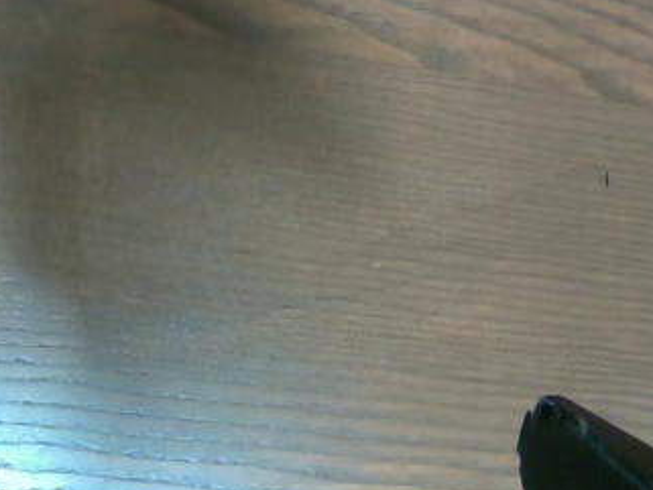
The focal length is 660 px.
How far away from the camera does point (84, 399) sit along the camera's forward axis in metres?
0.23

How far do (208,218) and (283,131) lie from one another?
45 millimetres

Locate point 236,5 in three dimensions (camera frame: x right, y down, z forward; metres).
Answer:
(-0.035, -0.093, 0.248)

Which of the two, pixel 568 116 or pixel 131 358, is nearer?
pixel 131 358

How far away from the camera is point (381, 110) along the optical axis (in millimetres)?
268

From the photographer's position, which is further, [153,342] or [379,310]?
[379,310]

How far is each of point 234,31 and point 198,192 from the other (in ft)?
0.21

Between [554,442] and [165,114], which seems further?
[165,114]

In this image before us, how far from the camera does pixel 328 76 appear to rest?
0.26 m

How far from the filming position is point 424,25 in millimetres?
276

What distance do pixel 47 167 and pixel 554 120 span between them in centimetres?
21.2

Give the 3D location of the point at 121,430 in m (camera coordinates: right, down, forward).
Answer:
(-0.073, 0.065, 0.232)

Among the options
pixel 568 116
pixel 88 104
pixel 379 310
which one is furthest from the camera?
pixel 568 116

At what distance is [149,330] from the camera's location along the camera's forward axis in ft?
0.77

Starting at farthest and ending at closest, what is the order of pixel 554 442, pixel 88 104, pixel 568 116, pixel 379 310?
pixel 568 116, pixel 379 310, pixel 88 104, pixel 554 442

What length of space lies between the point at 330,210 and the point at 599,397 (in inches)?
5.69

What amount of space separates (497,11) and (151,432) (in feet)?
0.73

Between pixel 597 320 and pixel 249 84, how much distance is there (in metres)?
0.18

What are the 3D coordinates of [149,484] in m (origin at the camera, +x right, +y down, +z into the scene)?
(-0.063, 0.085, 0.235)

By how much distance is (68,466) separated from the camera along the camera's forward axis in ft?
0.74

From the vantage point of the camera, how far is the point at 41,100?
0.22 m

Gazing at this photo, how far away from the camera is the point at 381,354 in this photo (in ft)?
0.87

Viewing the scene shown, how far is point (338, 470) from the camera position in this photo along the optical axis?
10.21 inches
